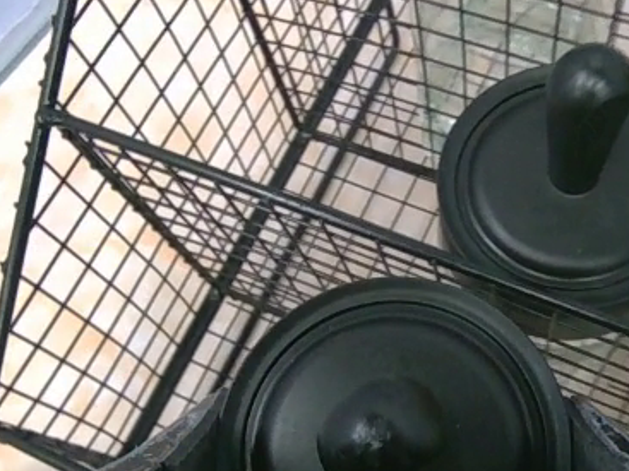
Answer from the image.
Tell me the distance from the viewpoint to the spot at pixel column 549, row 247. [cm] 15.4 centimetres
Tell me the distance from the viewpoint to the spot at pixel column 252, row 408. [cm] 12.5 centimetres
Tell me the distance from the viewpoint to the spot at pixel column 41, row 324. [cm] 34.8 centimetres
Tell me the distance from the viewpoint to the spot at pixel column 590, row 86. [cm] 12.7 centimetres
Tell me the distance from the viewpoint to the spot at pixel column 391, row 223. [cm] 32.7 centimetres
